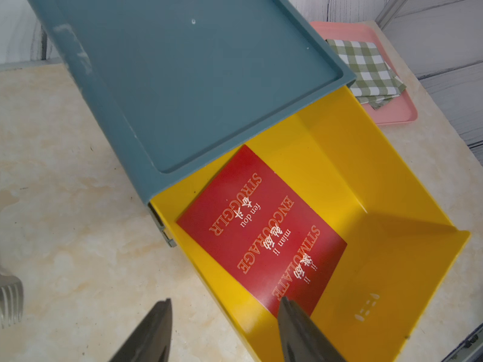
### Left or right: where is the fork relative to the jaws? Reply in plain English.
Left.

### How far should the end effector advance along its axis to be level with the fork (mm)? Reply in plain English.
120 millimetres ahead.

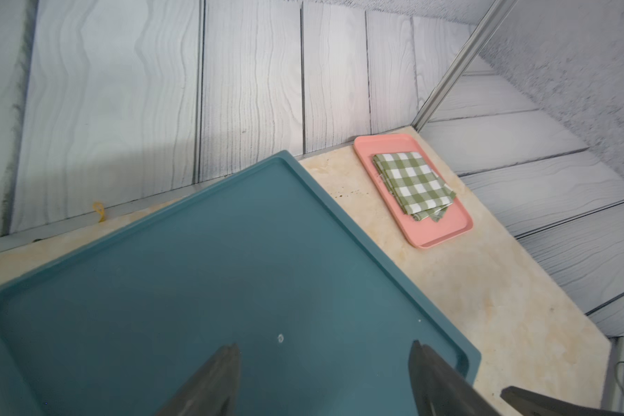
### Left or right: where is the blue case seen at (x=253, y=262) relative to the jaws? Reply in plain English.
Left.

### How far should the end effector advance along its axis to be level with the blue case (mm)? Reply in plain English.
59 millimetres ahead.

